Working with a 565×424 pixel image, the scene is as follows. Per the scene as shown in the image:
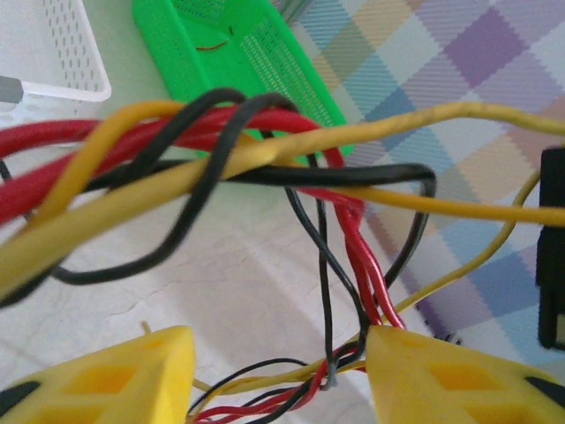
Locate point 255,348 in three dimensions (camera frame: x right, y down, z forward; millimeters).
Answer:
(-22, 137, 350)

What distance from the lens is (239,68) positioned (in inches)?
24.13

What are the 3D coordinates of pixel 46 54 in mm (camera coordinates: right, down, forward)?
(-243, -167, 361)

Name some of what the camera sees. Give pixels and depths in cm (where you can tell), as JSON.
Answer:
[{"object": "cables", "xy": [266, 150]}, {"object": "green basket", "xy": [266, 62], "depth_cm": 61.7}]

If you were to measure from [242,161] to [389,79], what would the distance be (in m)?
0.674

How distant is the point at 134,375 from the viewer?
0.066m

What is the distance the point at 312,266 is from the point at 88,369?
1.361 feet

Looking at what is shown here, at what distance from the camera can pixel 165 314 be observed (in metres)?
0.310

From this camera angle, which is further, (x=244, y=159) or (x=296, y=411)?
(x=296, y=411)

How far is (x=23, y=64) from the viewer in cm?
34.1

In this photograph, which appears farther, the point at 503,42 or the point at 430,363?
the point at 503,42

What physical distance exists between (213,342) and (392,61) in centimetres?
58.5

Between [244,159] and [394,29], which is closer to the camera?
[244,159]

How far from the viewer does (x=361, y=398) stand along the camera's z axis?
1.333 feet

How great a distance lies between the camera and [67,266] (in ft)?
0.908

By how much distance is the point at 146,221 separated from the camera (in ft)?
1.132

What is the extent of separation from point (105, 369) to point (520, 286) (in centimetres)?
66.6

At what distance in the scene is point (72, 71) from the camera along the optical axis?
33.1cm
